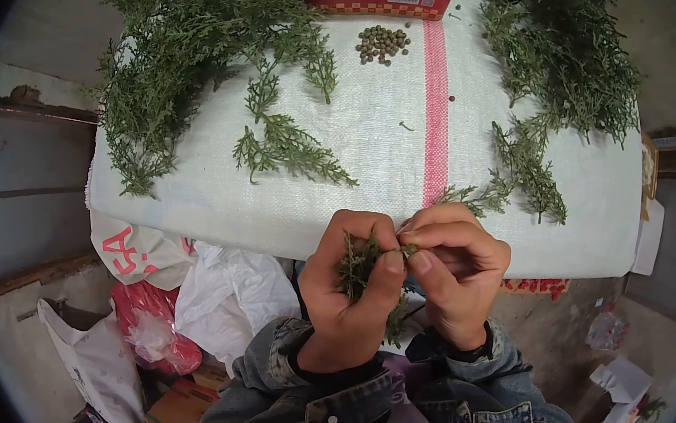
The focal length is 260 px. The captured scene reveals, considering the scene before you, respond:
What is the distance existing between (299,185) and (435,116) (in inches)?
6.98

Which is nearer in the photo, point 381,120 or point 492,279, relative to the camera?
point 492,279

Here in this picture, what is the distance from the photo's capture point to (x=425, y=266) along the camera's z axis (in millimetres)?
148

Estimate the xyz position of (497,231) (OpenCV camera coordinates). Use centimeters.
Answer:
(19.7, 2.6, 27.1)

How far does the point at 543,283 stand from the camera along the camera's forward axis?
96.1 centimetres

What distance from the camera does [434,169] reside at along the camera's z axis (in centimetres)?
27.3

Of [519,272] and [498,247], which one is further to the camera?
[519,272]

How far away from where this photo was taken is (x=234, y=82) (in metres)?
0.282

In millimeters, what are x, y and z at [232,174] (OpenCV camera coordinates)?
(-129, -45, 290)

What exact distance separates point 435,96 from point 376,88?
7.2 cm

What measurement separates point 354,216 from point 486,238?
3.85 inches

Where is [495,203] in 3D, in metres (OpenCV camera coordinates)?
(0.184, -0.008, 0.258)

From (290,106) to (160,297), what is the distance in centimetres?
113.6

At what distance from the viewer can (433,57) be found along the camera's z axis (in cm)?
25.9

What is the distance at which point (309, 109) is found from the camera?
0.273 m

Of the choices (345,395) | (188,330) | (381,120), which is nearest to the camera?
(345,395)

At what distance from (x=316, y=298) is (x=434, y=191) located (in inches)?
7.35

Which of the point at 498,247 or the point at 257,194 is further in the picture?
the point at 257,194

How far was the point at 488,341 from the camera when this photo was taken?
20.9 cm

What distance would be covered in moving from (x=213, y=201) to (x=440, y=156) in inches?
11.02

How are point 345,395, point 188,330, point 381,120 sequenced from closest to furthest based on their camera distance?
point 345,395 < point 381,120 < point 188,330

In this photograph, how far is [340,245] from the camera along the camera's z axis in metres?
0.155

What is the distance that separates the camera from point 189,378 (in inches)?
43.96
